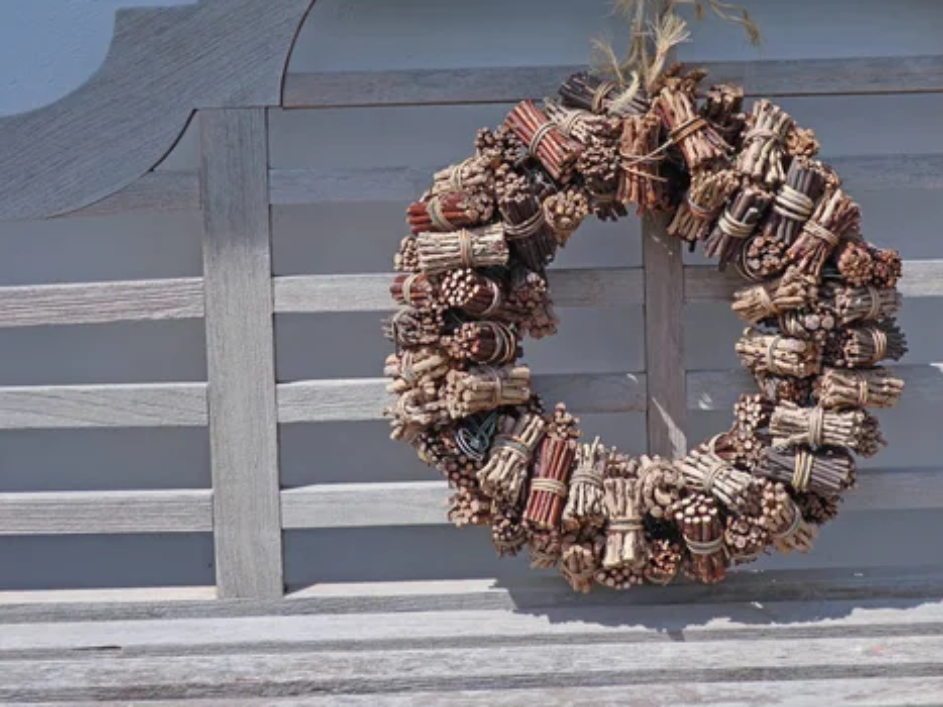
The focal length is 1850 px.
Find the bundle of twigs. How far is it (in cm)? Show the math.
Position in the image: (824, 429)
Edge pixels: (770, 423), (881, 435)
Apparent size = √((881 - 770)² + (435 - 423)²) = 112 px
True size ≈ 8.7 cm
Depth = focal length · true size / apparent size = 1850 · 8.7 / 112 = 143.7 cm
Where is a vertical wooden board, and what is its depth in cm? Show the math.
Position in the image: (241, 352)
Edge pixels: (233, 110), (249, 594)
Apparent size = √((249 - 233)² + (594 - 110)²) = 484 px
True size ≈ 39.3 cm
Depth = focal length · true size / apparent size = 1850 · 39.3 / 484 = 150.2 cm
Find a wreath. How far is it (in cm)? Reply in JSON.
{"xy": [701, 205], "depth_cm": 144.5}
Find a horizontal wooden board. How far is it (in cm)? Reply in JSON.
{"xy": [859, 499], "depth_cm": 152.1}
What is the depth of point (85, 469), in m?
1.627
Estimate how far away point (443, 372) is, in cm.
143.2
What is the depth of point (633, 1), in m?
1.475
